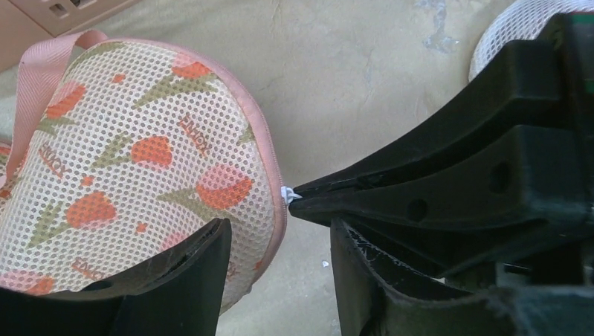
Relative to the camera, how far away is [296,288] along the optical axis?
0.262 meters

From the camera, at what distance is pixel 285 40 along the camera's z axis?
266mm

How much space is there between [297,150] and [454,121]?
0.564ft

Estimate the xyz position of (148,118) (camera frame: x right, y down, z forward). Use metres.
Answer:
(-0.076, -0.025, 0.162)

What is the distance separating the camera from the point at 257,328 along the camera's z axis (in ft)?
0.834

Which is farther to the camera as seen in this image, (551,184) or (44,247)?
(44,247)

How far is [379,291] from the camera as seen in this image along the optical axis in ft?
0.220

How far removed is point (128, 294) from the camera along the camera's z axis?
0.061 m

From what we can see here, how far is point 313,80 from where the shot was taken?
0.270 m

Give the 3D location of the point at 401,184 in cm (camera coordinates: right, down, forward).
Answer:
(3.7, 0.6, 11.4)

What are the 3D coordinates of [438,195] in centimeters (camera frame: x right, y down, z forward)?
(4.3, 0.8, 9.7)

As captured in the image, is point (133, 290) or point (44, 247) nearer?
point (133, 290)

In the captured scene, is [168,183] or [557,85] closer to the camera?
[557,85]

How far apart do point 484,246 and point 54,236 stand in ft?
0.627

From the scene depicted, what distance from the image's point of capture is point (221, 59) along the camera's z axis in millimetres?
255

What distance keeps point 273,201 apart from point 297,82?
0.464 feet

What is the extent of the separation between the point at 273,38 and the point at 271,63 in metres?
0.021

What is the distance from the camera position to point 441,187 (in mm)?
97

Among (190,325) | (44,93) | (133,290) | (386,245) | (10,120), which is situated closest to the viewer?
(133,290)

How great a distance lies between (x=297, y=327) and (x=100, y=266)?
6.37 inches

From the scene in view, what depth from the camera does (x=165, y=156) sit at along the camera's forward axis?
0.538ft

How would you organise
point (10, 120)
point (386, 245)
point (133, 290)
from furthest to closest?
point (10, 120)
point (386, 245)
point (133, 290)

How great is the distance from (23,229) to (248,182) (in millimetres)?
116
